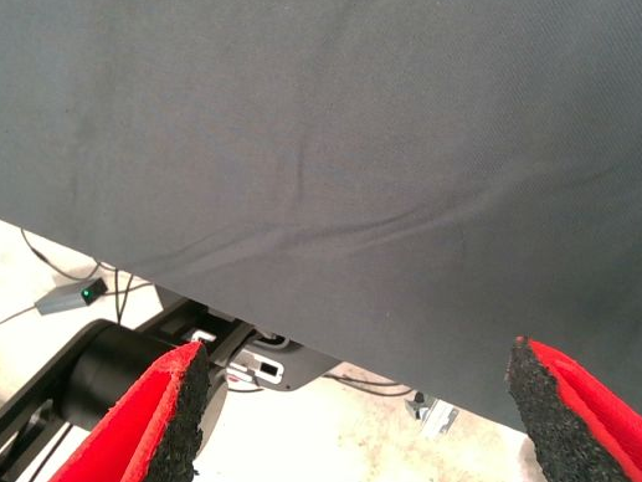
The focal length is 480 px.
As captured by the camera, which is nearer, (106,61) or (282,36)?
(282,36)

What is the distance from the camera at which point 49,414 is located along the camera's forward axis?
1.660 feet

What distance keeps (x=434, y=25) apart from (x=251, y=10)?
0.238 feet

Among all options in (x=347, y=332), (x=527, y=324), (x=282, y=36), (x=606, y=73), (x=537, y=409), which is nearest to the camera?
(x=537, y=409)

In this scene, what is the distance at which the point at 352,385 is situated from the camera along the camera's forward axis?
1416 mm

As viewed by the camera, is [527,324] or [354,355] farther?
[354,355]

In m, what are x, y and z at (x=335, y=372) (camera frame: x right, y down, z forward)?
(0.044, 0.385, 1.409)

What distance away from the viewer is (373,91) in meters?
0.193

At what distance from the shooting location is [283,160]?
21.5 cm

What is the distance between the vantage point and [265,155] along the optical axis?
0.710 feet

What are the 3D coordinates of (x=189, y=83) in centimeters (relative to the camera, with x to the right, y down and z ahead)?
(-5.8, -6.9, 21.1)

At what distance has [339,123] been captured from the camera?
201mm

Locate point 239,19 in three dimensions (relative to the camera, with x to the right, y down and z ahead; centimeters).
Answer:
(-3.3, -9.0, 19.4)

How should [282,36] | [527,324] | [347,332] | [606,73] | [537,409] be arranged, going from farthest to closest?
[347,332]
[527,324]
[282,36]
[606,73]
[537,409]

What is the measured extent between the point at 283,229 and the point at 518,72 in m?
0.119

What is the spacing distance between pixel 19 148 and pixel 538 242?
0.853ft

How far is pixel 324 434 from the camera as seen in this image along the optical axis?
5.004 ft

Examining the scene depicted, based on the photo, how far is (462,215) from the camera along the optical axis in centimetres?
20.4

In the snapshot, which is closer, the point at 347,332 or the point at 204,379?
the point at 204,379

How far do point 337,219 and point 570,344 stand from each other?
0.391 feet

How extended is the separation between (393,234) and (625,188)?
0.303ft

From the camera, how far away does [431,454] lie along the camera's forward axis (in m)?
1.435

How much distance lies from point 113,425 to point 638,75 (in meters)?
0.192
